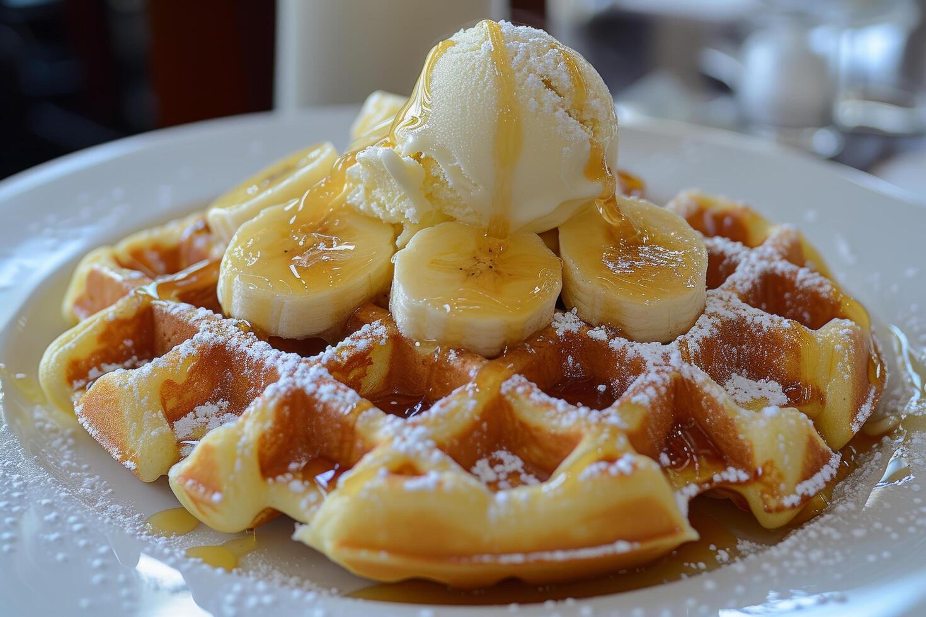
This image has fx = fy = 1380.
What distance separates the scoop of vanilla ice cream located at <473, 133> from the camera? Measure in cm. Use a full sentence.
The image puts the scoop of vanilla ice cream located at <473, 133> at a depth of 26.6 cm.
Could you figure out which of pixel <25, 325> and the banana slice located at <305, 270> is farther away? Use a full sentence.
Between pixel <25, 325> and the banana slice located at <305, 270>, the one lying at greater depth is pixel <25, 325>.
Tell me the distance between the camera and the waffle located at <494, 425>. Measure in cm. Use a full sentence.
The camera's distance to the waffle located at <494, 425> comes out to 25.9 cm.
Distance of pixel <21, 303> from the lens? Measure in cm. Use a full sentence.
Pixel <21, 303> has a depth from the camera of 32.1 cm.
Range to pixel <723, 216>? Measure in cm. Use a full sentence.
The camera sees pixel <723, 216> at a depth of 33.0 cm.
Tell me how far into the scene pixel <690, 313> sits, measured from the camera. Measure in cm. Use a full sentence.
The range from the camera to pixel <690, 313> is 27.2 cm.
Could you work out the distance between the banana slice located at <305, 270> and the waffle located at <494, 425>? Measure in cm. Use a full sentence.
The 3D distance between the banana slice located at <305, 270> and the waffle located at <494, 425> comes to 5.0 cm.
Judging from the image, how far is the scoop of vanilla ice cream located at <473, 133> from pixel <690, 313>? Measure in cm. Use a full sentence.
The vector from the scoop of vanilla ice cream located at <473, 133> to pixel <690, 313> has a length of 5.5 cm.
